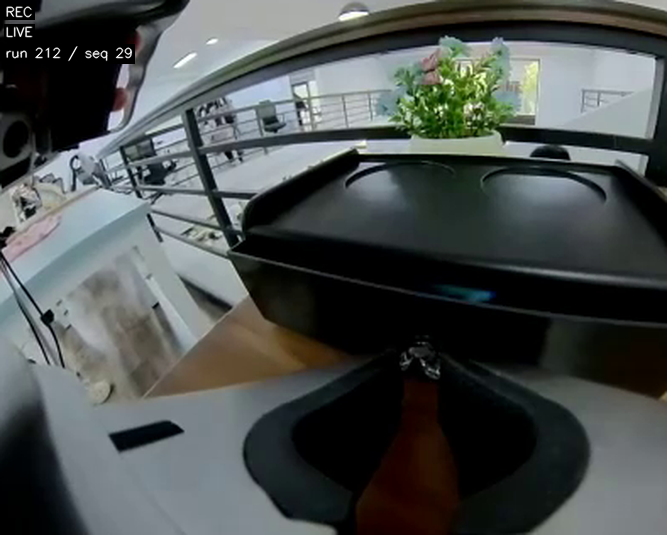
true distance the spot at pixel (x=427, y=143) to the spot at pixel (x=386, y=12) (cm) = 35.6
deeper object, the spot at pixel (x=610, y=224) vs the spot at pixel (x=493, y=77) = spot at pixel (x=493, y=77)
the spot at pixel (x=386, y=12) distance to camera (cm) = 35.0
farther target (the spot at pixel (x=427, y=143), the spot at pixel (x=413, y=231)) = spot at pixel (x=427, y=143)
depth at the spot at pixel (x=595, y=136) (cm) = 26.5
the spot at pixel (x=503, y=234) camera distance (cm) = 10.3
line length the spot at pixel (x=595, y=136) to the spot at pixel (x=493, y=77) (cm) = 28.2
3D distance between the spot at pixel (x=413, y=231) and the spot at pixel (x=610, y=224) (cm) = 11.0
